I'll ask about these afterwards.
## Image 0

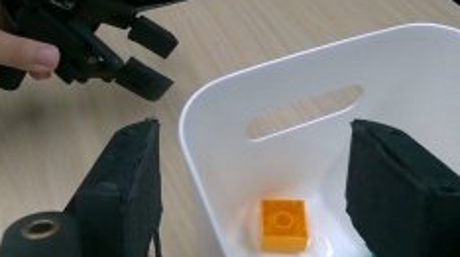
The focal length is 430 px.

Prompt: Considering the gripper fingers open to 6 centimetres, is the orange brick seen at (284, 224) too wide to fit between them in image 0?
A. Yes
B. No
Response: B. No

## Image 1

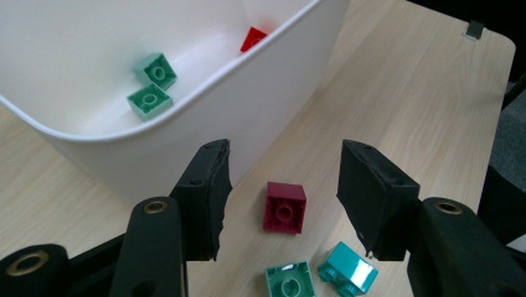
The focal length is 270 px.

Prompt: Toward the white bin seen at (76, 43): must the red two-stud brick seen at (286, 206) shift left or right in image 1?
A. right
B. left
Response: B. left

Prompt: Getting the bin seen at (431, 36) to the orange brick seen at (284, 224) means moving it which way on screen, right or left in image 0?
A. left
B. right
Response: A. left

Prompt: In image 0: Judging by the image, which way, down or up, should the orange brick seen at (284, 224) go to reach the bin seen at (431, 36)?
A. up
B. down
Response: A. up

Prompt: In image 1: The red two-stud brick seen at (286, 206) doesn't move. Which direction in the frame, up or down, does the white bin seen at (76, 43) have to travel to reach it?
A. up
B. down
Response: B. down

